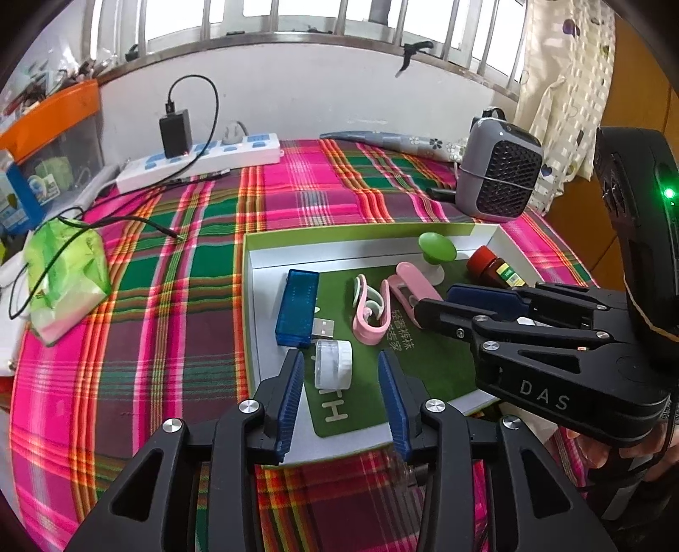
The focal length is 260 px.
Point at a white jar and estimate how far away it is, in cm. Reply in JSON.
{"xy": [334, 364], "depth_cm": 12.7}
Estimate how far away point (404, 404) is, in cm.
7.9
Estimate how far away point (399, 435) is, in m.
0.074
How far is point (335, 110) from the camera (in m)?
0.487
